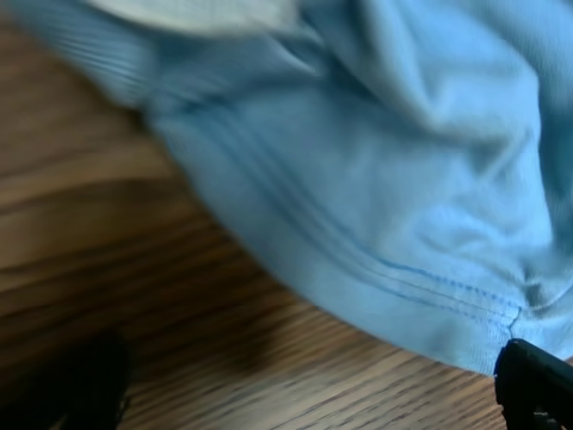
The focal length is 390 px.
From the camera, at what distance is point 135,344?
104 millimetres

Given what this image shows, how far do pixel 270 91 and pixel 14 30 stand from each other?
0.062m

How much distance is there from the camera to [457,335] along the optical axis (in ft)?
0.386

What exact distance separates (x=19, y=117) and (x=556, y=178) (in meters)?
0.156

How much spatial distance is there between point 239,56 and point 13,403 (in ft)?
0.288

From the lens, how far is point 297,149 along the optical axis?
0.108 metres

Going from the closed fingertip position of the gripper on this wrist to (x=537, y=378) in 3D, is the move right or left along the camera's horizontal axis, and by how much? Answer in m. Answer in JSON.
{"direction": "right", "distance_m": 0.045}

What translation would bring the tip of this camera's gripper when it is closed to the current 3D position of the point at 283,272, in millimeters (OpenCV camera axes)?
(-7, -18, 14)

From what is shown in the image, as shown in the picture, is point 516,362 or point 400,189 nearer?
point 516,362

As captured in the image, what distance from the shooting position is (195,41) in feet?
0.336

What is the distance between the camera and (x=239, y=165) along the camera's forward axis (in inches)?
4.16

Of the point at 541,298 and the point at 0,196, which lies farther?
the point at 541,298

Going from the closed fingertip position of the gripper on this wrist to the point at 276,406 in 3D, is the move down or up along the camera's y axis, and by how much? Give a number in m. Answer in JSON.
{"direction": "down", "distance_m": 0.020}

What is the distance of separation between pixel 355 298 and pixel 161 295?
0.175 ft

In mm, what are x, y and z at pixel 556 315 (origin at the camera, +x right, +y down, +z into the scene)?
(91, 34, 123)

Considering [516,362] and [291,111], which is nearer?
[516,362]

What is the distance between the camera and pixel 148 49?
101 millimetres

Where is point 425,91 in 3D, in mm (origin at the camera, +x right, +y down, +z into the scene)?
(41, -36, 110)

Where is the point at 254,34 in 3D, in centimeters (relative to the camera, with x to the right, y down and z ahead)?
(-0.8, -4.9, 10.5)

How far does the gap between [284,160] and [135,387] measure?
72 millimetres

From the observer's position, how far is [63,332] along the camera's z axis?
101 millimetres

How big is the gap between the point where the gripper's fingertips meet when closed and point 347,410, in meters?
0.033

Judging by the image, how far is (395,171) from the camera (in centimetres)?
11.3

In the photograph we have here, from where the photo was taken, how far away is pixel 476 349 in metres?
0.119

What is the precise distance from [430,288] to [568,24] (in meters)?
0.096
